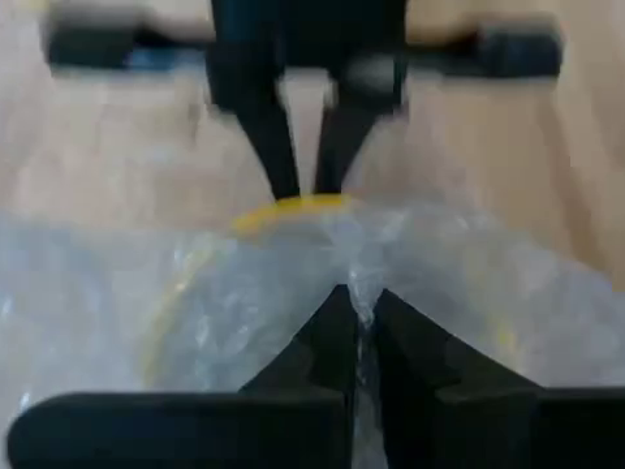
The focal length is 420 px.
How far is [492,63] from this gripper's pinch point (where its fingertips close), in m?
0.111

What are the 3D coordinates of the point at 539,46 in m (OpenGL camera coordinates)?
(0.086, 0.071, -0.158)

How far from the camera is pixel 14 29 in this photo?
291 mm

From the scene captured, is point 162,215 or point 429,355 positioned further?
point 162,215

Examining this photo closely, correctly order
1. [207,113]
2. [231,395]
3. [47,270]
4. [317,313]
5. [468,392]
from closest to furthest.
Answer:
[231,395] < [468,392] < [317,313] < [47,270] < [207,113]

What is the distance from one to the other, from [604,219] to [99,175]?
30.2cm

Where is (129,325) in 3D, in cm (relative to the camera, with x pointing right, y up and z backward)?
(-8.8, -4.4, -20.4)

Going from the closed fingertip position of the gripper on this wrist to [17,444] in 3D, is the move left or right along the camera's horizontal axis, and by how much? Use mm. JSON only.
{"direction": "left", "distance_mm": 37}

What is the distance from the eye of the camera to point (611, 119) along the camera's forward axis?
294 millimetres

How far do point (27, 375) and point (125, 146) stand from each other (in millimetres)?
133

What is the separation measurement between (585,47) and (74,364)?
40.9 centimetres

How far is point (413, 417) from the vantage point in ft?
0.208

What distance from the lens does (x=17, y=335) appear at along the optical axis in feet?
0.649

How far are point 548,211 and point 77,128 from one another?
29.0cm

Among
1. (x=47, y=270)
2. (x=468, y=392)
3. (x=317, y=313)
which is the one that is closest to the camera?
(x=468, y=392)

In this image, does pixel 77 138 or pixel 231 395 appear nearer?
pixel 231 395

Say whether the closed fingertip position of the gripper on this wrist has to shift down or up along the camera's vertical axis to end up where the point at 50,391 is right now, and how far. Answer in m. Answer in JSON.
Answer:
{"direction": "down", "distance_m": 0.051}

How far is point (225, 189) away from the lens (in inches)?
9.61

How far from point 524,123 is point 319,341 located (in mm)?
275

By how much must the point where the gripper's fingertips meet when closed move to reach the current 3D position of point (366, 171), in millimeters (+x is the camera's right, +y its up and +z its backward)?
(20, 57, -148)

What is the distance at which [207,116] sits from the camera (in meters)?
0.268

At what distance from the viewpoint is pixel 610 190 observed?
264 mm

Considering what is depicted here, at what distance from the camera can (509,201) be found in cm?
25.5

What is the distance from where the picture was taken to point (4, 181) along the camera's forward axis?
0.235 metres

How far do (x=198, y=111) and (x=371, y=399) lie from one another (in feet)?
0.756

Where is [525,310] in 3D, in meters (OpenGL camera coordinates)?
(0.114, -0.041, -0.222)

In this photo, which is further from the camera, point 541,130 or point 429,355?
point 541,130
